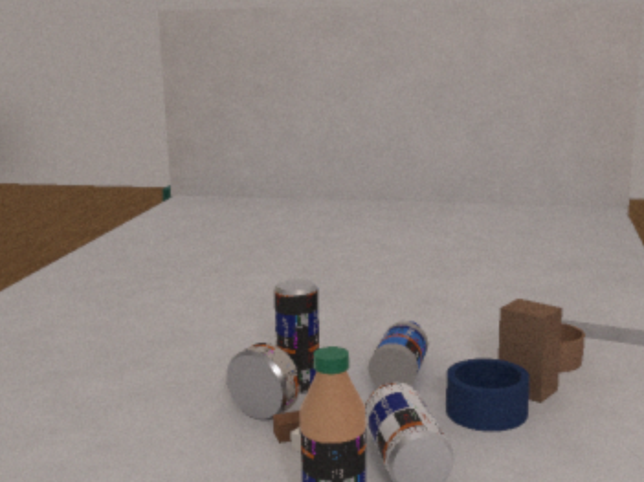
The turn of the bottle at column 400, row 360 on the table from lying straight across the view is 74°.
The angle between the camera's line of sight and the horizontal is 15°.
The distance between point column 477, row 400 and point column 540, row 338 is 4.5 inches.
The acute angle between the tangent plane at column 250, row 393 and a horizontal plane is 90°.
